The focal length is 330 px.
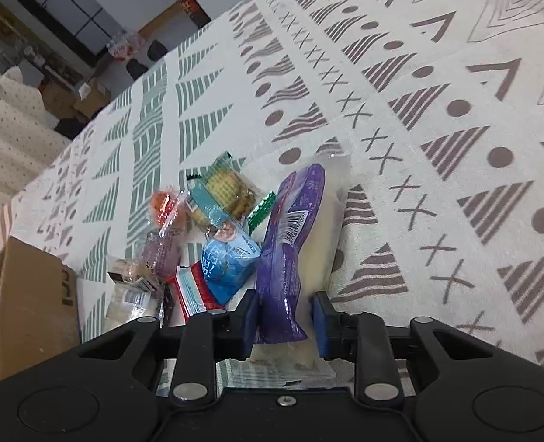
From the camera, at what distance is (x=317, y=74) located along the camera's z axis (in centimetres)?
26.5

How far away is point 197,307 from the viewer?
200 millimetres

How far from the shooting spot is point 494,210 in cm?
14.2

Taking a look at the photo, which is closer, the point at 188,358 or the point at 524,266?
the point at 188,358

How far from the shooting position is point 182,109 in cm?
36.1

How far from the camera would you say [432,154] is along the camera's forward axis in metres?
0.178

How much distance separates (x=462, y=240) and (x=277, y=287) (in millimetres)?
98

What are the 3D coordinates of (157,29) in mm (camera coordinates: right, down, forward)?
(-907, -1485, 2117)

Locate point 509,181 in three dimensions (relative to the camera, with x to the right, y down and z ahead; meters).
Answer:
(0.128, -0.021, 0.142)

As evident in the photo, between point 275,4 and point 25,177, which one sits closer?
point 275,4

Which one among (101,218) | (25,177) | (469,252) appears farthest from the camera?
(25,177)

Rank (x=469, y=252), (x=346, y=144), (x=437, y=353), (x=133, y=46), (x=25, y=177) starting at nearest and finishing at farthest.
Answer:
(x=437, y=353)
(x=469, y=252)
(x=346, y=144)
(x=25, y=177)
(x=133, y=46)

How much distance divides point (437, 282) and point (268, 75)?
0.248m

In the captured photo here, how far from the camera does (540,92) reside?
144 millimetres

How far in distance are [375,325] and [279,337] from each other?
0.047 metres

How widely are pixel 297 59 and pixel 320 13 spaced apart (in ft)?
0.256

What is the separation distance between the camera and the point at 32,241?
0.508 meters

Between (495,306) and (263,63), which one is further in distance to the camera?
(263,63)

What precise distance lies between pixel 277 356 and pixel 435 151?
0.480 ft

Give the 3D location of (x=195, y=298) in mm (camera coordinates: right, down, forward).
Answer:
(-50, 50, 204)

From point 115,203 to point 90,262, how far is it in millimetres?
77

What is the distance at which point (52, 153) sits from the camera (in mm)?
831

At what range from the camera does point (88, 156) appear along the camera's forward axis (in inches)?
18.65
